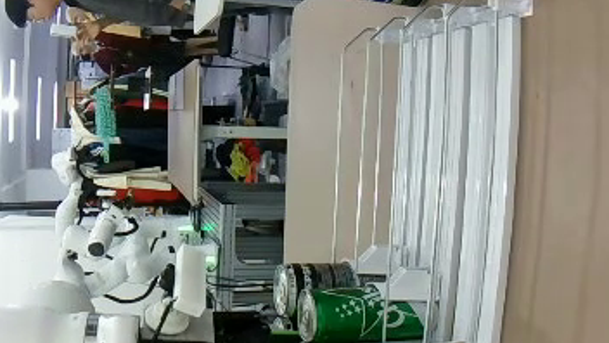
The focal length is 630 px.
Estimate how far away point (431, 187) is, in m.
0.618
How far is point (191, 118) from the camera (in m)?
2.566
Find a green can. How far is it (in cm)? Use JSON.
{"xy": [336, 316], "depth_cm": 57.3}
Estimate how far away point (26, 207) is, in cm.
473.8
